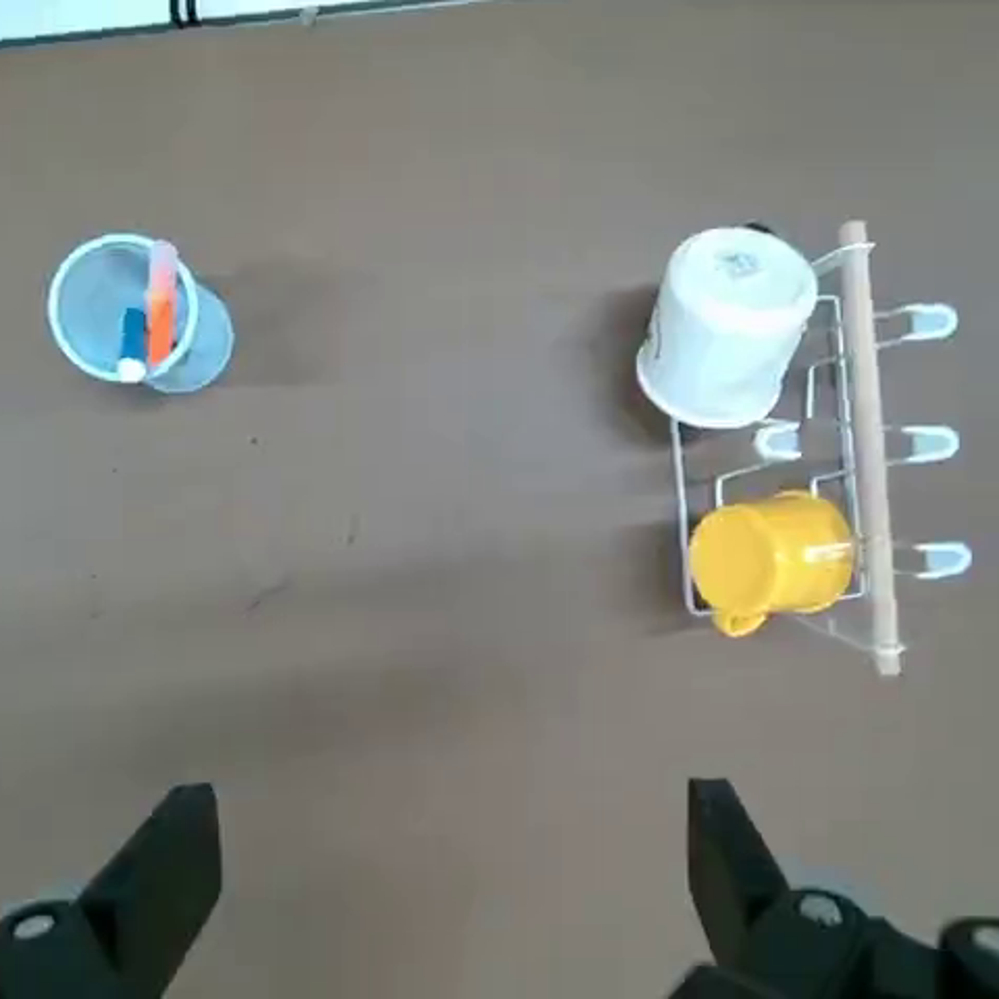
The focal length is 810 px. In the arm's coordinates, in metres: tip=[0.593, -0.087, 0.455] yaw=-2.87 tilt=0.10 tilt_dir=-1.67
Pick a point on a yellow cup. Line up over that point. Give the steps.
Yellow cup: pixel (766, 556)
Where the gripper would land: (473, 562)
Error right in the picture ≈ 0.163 m
Error up in the picture ≈ 0.016 m
Picture right, in the arm's axes = (cos(yaw), sin(yaw)) = (cos(-2.87), sin(-2.87)) = (-0.963, -0.268)
Picture up, in the arm's axes = (-sin(yaw), cos(yaw)) = (0.268, -0.963)
Move = error right · picture right + error up · picture up = 0.163 · (-0.963, -0.268) + 0.016 · (0.268, -0.963) = (-0.153, -0.059) m
Target = tip + move = (0.593, -0.087) + (-0.153, -0.059) = (0.440, -0.146) m
Length of the move = √((-0.153)² + (-0.059)²) = 0.164 m
Already lined up (within 0.02 m)? 0.164 ≥ 0.02, so no
